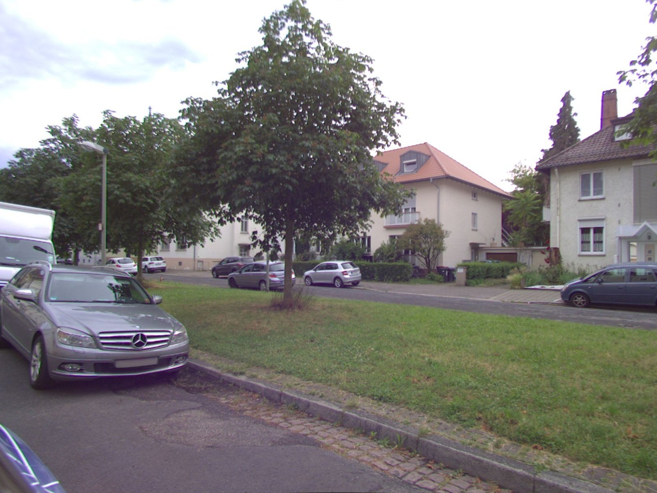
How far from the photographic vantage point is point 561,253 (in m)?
22.8

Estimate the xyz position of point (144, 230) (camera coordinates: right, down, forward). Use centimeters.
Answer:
(-694, -60, 1574)

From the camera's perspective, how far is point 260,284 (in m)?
19.9

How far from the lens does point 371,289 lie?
2344 cm

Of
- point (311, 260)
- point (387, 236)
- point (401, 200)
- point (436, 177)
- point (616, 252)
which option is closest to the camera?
point (401, 200)

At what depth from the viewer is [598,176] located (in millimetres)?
21845

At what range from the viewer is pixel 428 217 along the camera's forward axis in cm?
2879

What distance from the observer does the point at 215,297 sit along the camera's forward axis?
573 inches

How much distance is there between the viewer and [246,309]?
1136 centimetres

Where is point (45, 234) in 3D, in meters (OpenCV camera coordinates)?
(-7.77, -0.31, 11.54)

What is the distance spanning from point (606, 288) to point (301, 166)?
12.6 m

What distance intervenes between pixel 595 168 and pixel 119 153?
23.4 m

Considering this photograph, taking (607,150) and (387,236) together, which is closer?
(607,150)

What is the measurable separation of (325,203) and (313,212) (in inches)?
39.2

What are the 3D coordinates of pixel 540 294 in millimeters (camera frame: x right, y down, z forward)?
(10131, 2230, 19259)

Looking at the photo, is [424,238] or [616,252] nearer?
[616,252]

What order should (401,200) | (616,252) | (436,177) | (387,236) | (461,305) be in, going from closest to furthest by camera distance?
(401,200) → (461,305) → (616,252) → (436,177) → (387,236)

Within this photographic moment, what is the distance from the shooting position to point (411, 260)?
1154 inches

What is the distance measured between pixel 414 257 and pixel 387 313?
18.7 m

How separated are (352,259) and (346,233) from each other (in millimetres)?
18138

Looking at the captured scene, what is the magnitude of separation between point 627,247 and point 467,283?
8170 millimetres

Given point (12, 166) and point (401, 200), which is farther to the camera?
point (12, 166)

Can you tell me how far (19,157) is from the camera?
2261 centimetres
